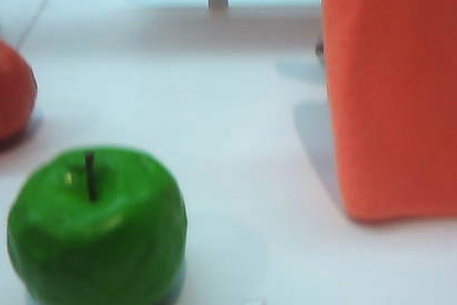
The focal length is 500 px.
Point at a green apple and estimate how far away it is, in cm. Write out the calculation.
Position in the image: (98, 235)
Opposite edges: (7, 239), (186, 239)
Size in pixels = 186 - 7 = 179 px
True size ≈ 7.6 cm
Depth = focal length × true size / size in pixels = 500 × 7.6 / 179 = 21.2 cm
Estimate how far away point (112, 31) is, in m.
0.532
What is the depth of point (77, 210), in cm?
21.0
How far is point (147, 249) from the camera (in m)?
0.216
